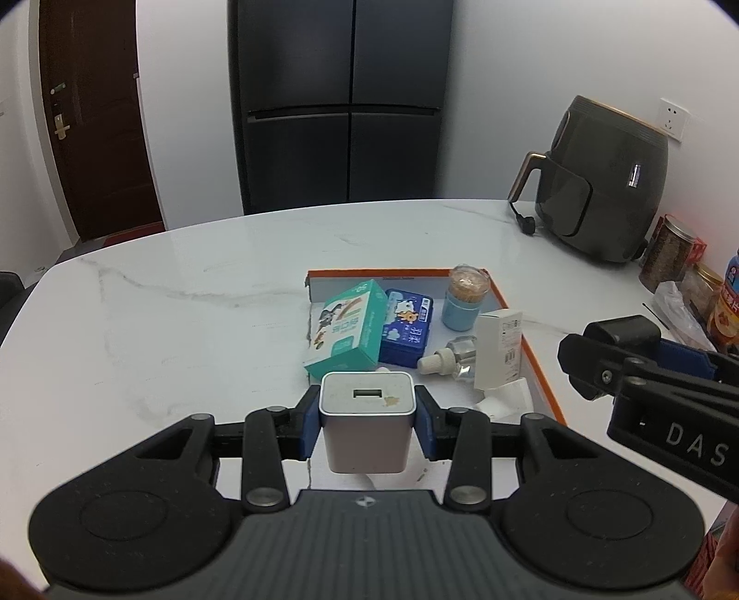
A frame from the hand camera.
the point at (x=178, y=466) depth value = 6.5cm.
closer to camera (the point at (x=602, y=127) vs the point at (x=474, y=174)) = The point at (x=602, y=127).
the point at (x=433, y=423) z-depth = 10.7cm.
